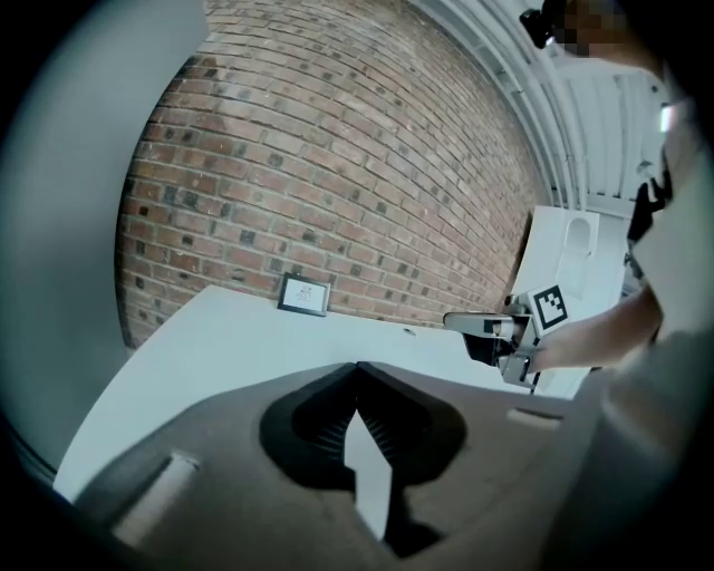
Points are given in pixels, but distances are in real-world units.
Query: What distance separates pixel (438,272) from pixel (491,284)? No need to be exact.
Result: A string stretched from pixel (438,272) to pixel (491,284) would measure 0.63 meters.
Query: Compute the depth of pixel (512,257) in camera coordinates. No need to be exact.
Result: Seen from the camera, pixel (512,257) lies at a depth of 1.06 meters.
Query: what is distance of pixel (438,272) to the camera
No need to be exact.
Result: Pixel (438,272) lies at roughly 0.75 meters from the camera.
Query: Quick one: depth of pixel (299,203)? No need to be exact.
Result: Measured from the camera, pixel (299,203) is 0.45 meters away.
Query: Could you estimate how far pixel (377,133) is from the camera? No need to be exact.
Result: The scene depth at pixel (377,133) is 0.45 meters.
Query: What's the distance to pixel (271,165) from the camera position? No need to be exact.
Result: The depth of pixel (271,165) is 0.39 meters.
